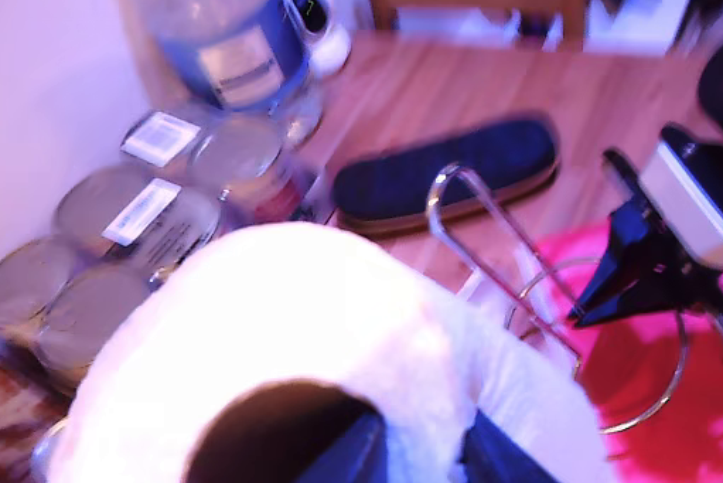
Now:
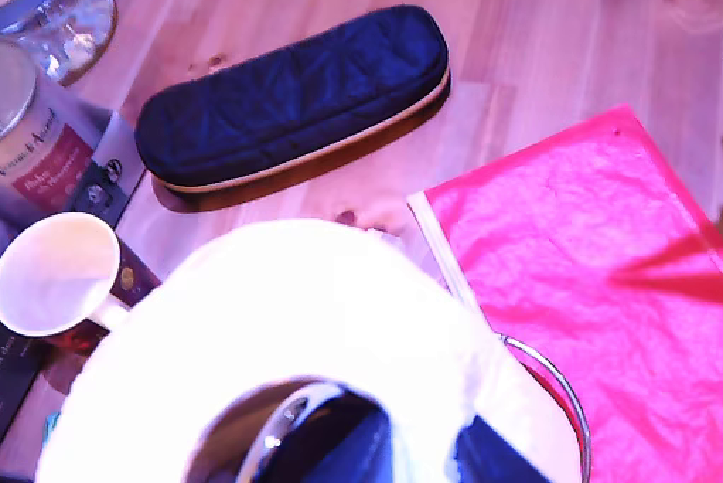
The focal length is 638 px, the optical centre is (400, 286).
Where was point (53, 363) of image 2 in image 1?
hidden
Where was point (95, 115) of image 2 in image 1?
[308, 172]
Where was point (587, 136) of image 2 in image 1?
hidden
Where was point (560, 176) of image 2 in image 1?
hidden
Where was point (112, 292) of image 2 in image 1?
hidden
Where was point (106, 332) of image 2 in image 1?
hidden
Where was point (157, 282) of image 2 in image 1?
hidden
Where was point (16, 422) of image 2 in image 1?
hidden
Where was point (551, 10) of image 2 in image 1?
[642, 123]
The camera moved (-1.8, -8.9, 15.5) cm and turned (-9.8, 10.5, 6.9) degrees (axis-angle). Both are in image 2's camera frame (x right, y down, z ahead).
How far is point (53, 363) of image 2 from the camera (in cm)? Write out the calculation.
In image 1: hidden, so can't triangulate
Depth by eye ~ 44.9 cm
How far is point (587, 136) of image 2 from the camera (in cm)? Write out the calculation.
In image 1: hidden, so can't triangulate
Depth by eye ~ 45.5 cm
